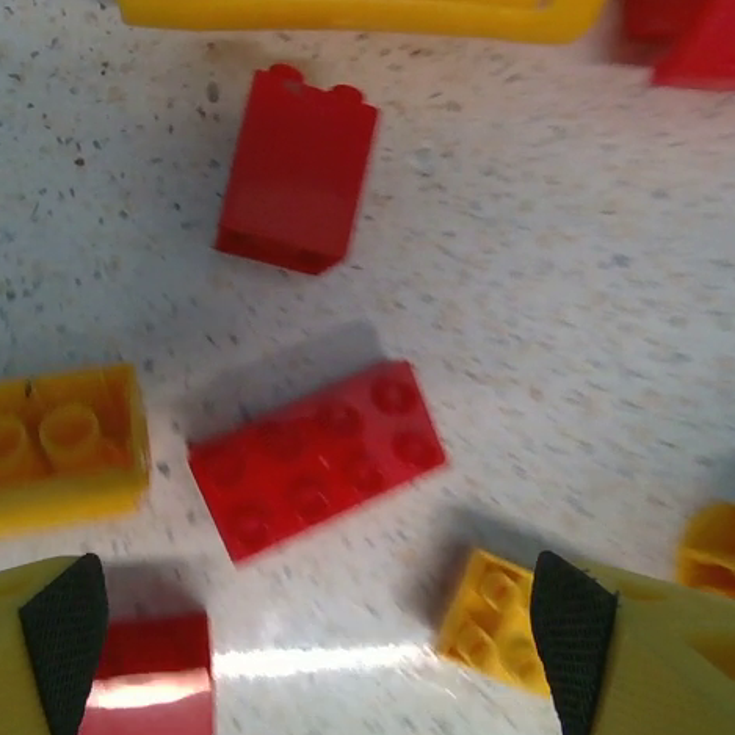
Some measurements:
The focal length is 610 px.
Operator: Longest side of the red plate seen at (315, 458) — how long? Report lengths in cm. Round it. Spell it out.
Robot: six centimetres
Operator: Teleop here, how wide is the red plate seen at (315, 458) so I can set the jaws? Report lengths in cm. Round it. Spell it out.
Robot: three centimetres
Operator: Which is further off, the small yellow brick seen at (492, 618) or the tall red brick seen at (296, 171)?
Robot: the small yellow brick
Operator: How far do you reckon the red plate seen at (315, 458) is from the small yellow brick seen at (492, 618)? Report lengths in cm. Round it. Spell it out.
Robot: seven centimetres
